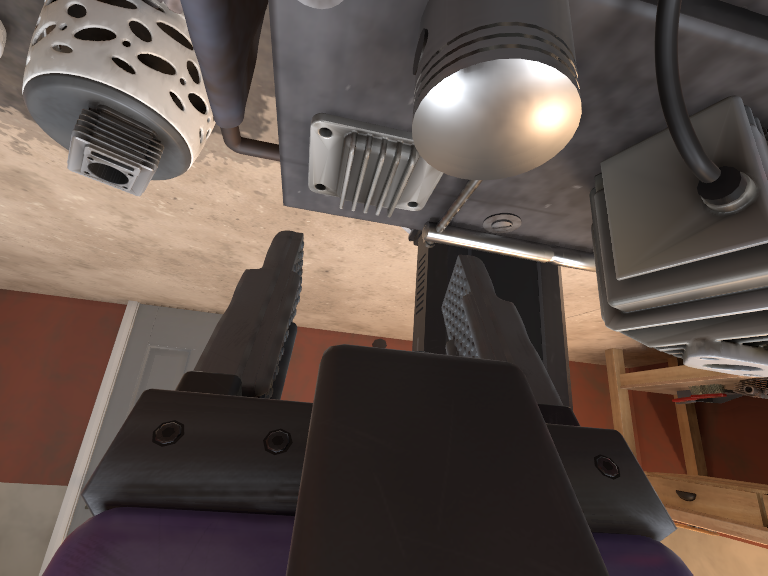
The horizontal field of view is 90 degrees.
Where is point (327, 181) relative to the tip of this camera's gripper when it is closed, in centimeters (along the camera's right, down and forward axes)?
(-2.8, -5.2, 5.1)

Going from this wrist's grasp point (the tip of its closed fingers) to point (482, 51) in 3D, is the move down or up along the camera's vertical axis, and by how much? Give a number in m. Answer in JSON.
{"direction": "up", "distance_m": 0.054}

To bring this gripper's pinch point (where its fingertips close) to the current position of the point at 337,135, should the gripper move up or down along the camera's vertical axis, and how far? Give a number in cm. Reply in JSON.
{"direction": "up", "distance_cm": 6.3}

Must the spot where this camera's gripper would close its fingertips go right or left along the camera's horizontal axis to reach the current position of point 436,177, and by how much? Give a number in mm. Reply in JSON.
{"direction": "right", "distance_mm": 30}

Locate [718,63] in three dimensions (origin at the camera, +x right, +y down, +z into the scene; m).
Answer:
(0.117, -0.078, 0.133)

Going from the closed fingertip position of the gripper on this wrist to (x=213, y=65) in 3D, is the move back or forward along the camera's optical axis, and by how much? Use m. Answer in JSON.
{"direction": "forward", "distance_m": 0.041}

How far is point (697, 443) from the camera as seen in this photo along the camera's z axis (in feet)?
7.485

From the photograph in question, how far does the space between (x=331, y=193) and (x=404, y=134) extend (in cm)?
6.2

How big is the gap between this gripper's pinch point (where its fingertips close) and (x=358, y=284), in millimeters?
1519

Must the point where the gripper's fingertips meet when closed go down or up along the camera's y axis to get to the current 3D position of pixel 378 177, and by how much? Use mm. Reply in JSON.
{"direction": "up", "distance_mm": 47}

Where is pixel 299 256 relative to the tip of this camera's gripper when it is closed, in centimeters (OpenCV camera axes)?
(-2.8, -0.5, -2.2)

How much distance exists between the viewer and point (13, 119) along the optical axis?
33.57 inches

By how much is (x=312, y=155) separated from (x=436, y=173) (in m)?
0.063

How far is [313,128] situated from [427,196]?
0.074 meters

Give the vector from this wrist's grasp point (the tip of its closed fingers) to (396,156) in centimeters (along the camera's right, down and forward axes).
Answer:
(0.8, -5.3, 1.5)

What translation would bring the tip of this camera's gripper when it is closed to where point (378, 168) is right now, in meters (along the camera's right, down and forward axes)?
(0.000, -0.050, 0.021)

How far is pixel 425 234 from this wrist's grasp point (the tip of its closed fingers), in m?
0.095

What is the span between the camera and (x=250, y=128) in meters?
0.819

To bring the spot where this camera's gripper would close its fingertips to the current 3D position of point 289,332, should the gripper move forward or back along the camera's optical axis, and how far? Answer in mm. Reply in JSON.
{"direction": "back", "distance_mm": 25}

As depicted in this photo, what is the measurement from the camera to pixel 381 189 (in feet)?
0.666
